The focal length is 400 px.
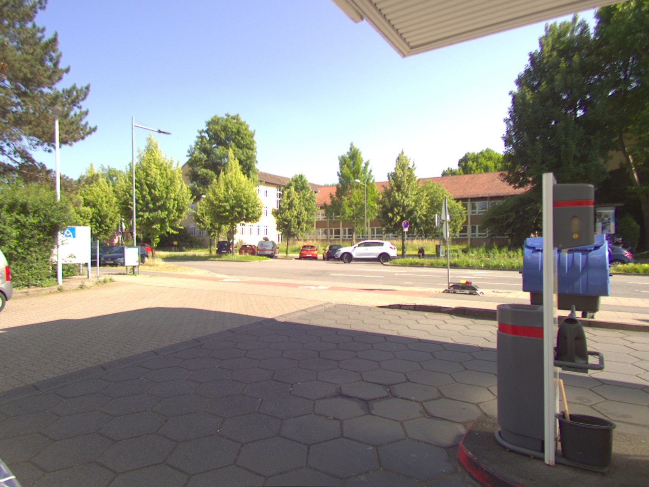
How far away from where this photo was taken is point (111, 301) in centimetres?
1026

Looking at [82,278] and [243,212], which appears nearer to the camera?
[82,278]

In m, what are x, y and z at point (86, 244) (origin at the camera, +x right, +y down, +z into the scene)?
(-8.85, 0.04, 14.44)

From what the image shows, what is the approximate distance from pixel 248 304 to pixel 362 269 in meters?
15.3

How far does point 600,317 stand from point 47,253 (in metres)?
14.3

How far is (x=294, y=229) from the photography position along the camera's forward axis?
39473 mm

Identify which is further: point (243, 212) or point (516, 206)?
point (516, 206)

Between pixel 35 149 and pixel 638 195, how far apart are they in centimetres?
4361

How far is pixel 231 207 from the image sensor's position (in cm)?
3338

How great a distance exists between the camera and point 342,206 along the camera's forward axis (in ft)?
175

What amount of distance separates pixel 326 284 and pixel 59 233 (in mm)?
9663

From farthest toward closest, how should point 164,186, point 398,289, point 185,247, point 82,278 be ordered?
point 185,247 > point 164,186 > point 82,278 > point 398,289

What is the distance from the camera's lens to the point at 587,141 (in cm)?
3396

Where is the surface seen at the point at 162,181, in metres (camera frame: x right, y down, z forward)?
(-10.64, -3.94, 25.75)

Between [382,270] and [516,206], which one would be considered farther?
[516,206]

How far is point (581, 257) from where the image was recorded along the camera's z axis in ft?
23.9

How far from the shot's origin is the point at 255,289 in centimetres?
1288

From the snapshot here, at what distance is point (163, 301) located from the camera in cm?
994

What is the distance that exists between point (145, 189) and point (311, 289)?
54.6 feet

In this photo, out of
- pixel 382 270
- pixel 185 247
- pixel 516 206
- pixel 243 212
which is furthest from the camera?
pixel 185 247

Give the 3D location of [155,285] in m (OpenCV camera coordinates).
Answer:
(-5.96, 1.42, 13.90)

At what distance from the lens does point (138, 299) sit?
10.3m

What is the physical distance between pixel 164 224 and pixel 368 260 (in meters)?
14.3
